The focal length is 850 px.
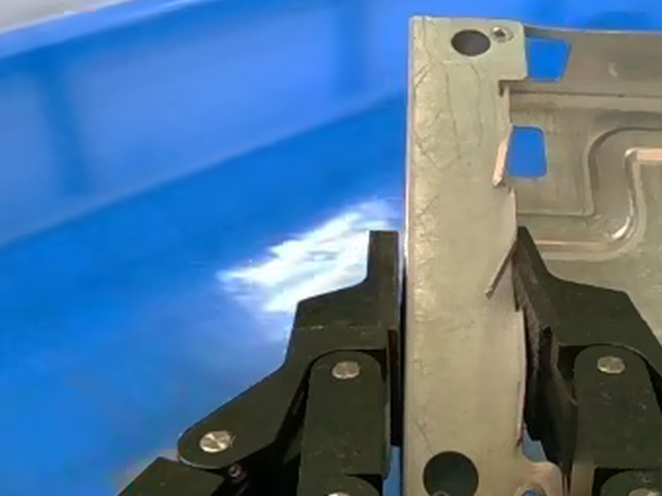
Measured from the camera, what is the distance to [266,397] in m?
0.119

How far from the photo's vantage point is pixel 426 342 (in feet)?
0.488

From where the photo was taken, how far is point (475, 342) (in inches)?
5.84

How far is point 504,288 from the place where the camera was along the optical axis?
0.154m
